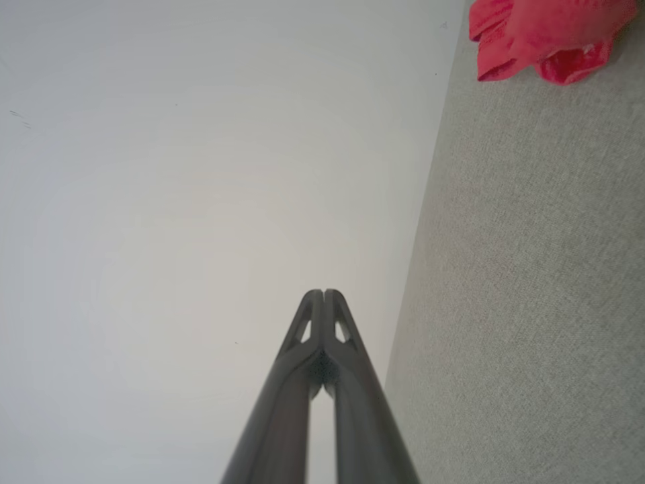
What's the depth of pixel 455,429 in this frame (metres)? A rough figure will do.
roughly 0.28 m

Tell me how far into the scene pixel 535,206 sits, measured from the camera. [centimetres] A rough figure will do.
roughly 19 cm

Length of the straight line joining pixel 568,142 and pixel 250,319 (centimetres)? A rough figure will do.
roughly 63 cm

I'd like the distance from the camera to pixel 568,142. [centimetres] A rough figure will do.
roughly 16 cm

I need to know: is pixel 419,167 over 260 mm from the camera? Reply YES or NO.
YES

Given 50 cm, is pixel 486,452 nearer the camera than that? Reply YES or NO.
YES

